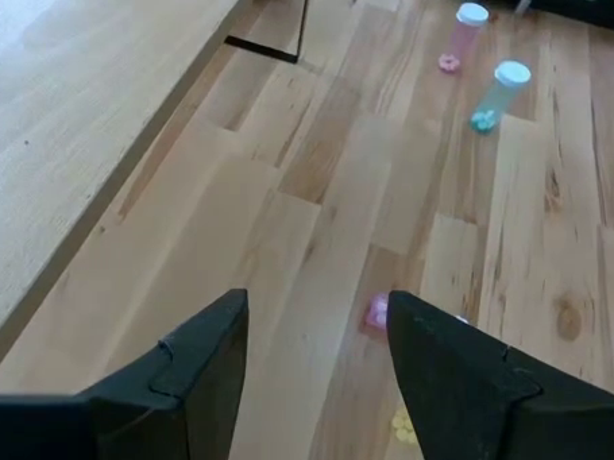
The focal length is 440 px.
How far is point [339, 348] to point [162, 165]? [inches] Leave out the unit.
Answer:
8
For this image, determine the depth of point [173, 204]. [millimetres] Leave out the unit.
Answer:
333
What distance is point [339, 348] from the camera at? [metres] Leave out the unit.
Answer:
0.29
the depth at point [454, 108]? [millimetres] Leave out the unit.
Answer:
429
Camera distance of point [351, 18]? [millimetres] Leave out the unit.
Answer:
487
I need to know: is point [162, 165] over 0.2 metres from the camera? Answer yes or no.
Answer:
Yes.
